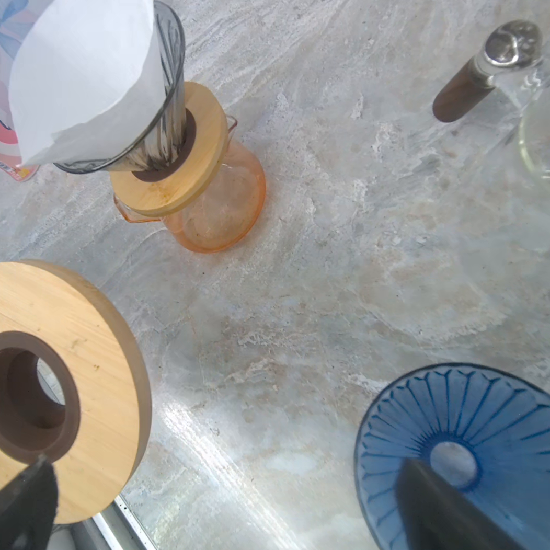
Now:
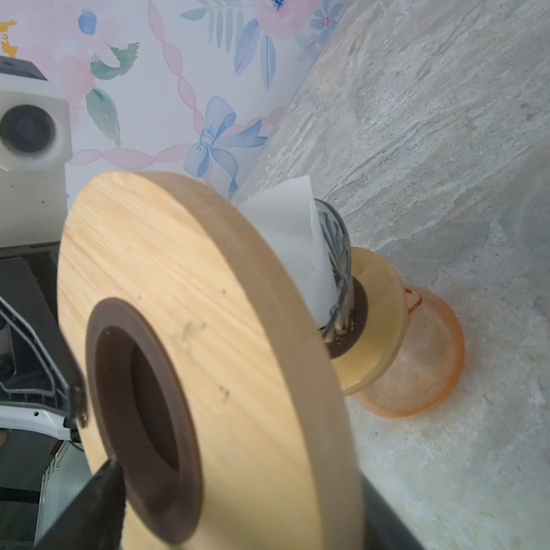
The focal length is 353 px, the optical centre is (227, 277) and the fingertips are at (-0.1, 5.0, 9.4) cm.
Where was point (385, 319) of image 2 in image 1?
[209, 133]
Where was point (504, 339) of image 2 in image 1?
[290, 175]
